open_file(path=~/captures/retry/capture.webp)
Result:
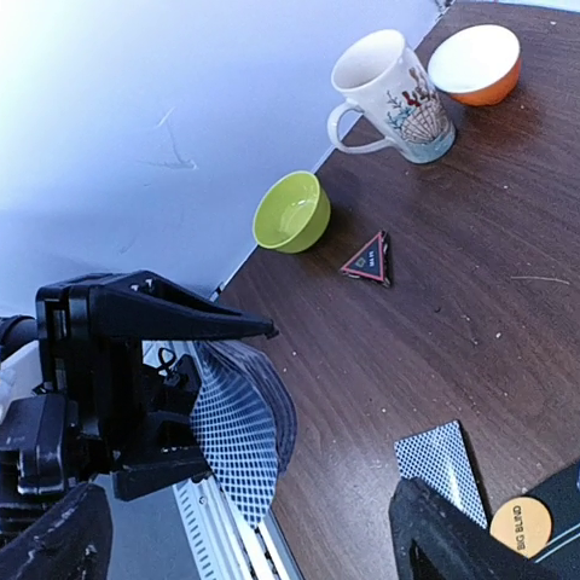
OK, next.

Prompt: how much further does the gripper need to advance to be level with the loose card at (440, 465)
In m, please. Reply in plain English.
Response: That'd be 0.15 m.

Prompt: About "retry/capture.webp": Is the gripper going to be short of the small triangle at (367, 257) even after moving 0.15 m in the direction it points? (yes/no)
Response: Yes

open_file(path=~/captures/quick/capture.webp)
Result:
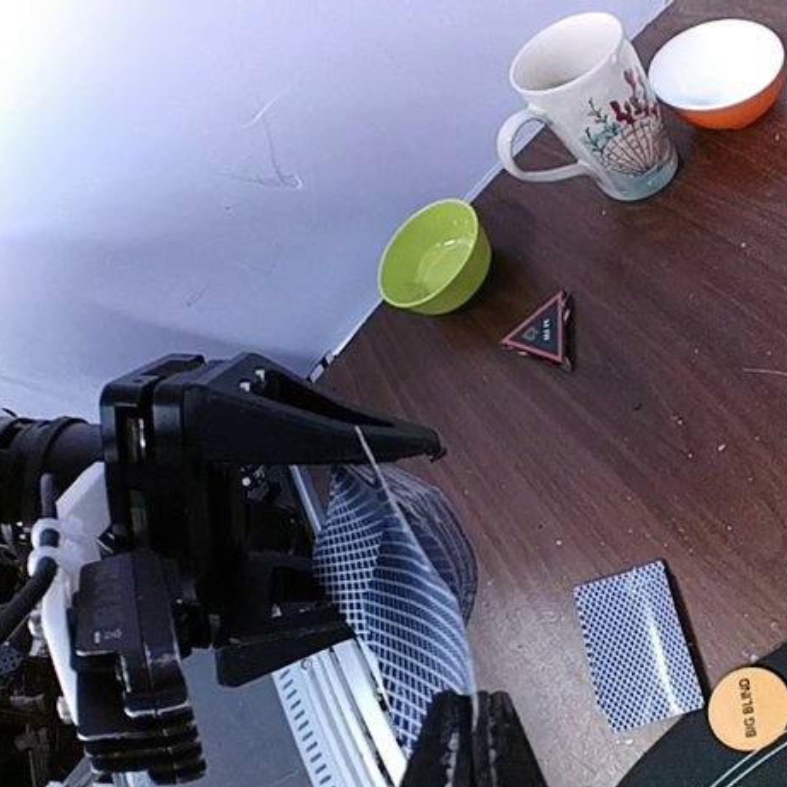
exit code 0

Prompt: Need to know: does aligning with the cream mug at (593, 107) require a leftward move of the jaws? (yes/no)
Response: No

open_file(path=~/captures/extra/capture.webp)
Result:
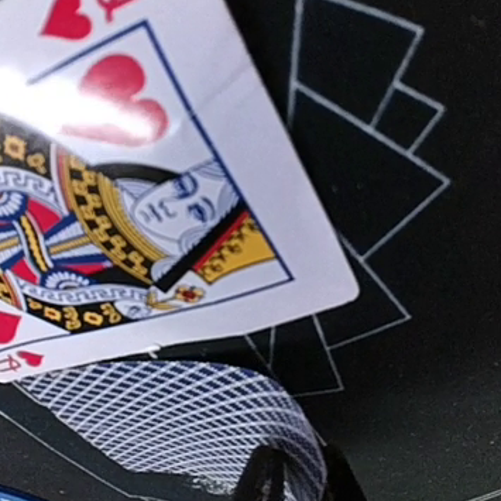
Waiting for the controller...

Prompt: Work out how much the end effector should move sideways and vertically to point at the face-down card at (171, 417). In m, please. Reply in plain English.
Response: Slide 0.03 m to the left and 0.00 m up.

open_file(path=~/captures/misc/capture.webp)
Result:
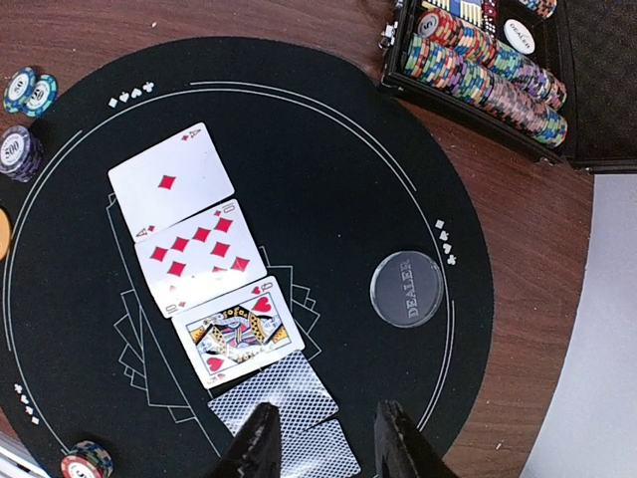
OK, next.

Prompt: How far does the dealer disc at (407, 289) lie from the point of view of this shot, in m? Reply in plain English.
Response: 0.26 m, roughly.

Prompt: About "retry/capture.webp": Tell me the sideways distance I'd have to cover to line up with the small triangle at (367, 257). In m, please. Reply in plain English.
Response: Looks like 0.13 m to the right.

